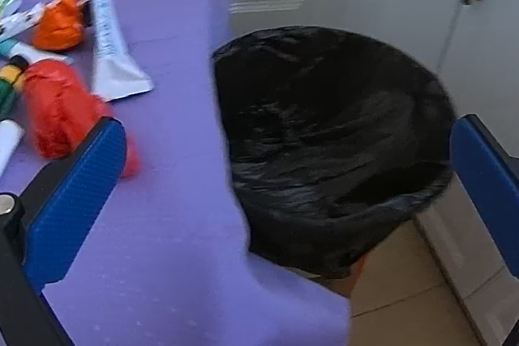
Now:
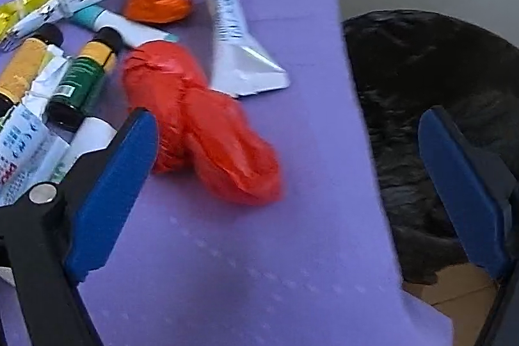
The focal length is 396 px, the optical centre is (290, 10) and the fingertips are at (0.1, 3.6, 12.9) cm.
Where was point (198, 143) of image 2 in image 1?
[70, 129]
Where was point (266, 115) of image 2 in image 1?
[133, 112]
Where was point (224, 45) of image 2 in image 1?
[101, 61]
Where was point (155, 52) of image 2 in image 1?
[44, 66]
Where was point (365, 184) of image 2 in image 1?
[213, 162]
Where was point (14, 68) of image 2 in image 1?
out of view
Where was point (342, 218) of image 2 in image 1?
[187, 188]
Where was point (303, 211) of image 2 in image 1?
[156, 183]
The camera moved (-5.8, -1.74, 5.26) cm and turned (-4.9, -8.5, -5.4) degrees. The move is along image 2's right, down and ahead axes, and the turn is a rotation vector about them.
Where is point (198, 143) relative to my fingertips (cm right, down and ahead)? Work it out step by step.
In image 1: (70, 129)
Lens distortion: too large to triangulate
Estimated depth ≈ 15.0 cm
Right of the camera ≈ -3.7 cm
Down from the camera ≈ 5.3 cm
Offset = (right, down, depth) - fingertips = (-3.7, 5.3, 15.0) - (0.1, 3.6, 12.9) = (-3.8, 1.7, 2.1) cm
Between the fingers? no
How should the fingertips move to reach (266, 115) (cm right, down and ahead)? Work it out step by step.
In image 1: (133, 112)
Lens distortion: too large to triangulate
Estimated depth ≈ 20.7 cm
Right of the camera = (x - centre x) · depth / focal length = (266 - 290) · 20.7 / 396 = -1.3 cm
Down from the camera = (y - centre y) · depth / focal length = (115 - 10) · 20.7 / 396 = 5.5 cm
Offset = (right, down, depth) - fingertips = (-1.3, 5.5, 20.7) - (0.1, 3.6, 12.9) = (-1.4, 1.9, 7.8) cm
Between the fingers? no
